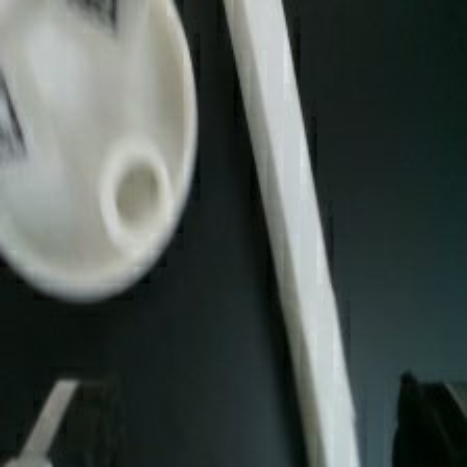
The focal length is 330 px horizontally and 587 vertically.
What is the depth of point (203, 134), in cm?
19.5
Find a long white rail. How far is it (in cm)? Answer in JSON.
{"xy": [288, 230], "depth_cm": 18.3}
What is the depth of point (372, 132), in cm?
23.1
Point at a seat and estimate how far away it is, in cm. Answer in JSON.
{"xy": [84, 126], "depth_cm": 16.9}
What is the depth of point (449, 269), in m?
0.260
